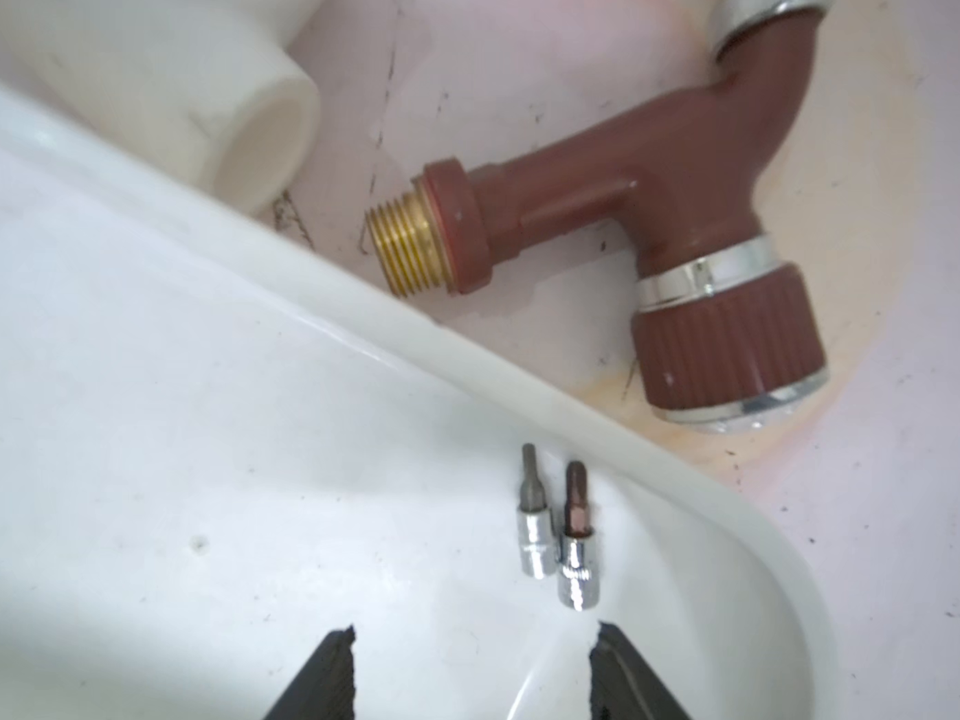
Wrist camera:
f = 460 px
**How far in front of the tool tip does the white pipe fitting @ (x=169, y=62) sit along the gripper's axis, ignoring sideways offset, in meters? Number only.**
0.024

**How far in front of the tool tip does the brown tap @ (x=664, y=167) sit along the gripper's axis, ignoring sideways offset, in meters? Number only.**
0.045

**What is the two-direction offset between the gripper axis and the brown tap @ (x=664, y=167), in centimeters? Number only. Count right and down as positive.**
+4.0, -8.3

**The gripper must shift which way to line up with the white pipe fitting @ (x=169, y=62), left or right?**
left

